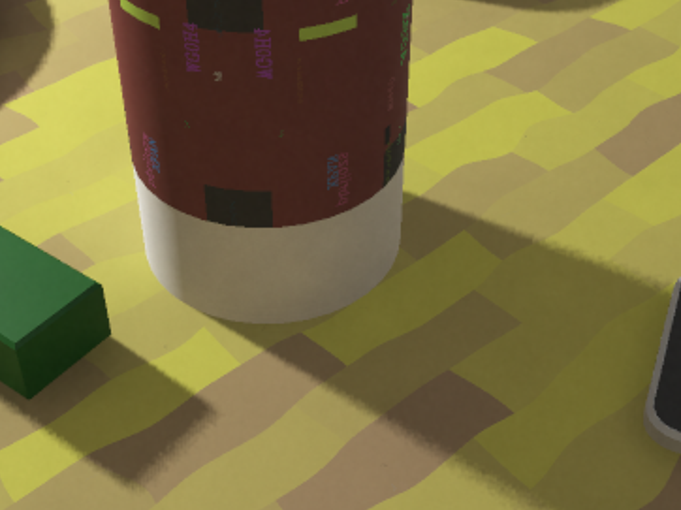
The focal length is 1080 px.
Q1. Estimate depth: the spot at pixel (373, 89). Round it.
A1. Looking through the camera, the spot at pixel (373, 89) is about 30 centimetres away.

Q2. depth from camera for the spot at pixel (2, 232)
Round it.
A2. The estimated depth of the spot at pixel (2, 232) from the camera is 34 centimetres.

Q3. How far is the spot at pixel (32, 192) from me, looking through this camera? Round it.
A3. The estimated depth of the spot at pixel (32, 192) from the camera is 39 centimetres.

Q4. Camera distance of the spot at pixel (657, 390)? Round it.
A4. The camera is separated from the spot at pixel (657, 390) by 31 centimetres.

Q5. In terms of distance to the camera, which is greater: the spot at pixel (81, 136) or the spot at pixel (145, 57)?
A5. Comparing how far the spot at pixel (81, 136) and the spot at pixel (145, 57) are from the camera, the farther is the spot at pixel (81, 136).

Q6. Tell me the distance from the viewpoint to the spot at pixel (211, 499). Round it.
A6. Seen from the camera, the spot at pixel (211, 499) lies at a depth of 29 centimetres.

